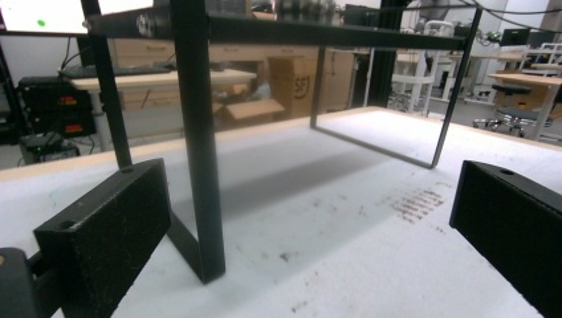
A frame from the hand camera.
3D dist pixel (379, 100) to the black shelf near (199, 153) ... 57.4 inches.
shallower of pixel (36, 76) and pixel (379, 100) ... Pixel (379, 100).
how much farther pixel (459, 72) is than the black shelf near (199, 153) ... 6.9 inches.
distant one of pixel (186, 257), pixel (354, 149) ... Pixel (354, 149).
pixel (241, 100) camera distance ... 96.6 inches.
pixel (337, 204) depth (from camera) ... 10.5 inches.
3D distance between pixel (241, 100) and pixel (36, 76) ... 70.1 inches.
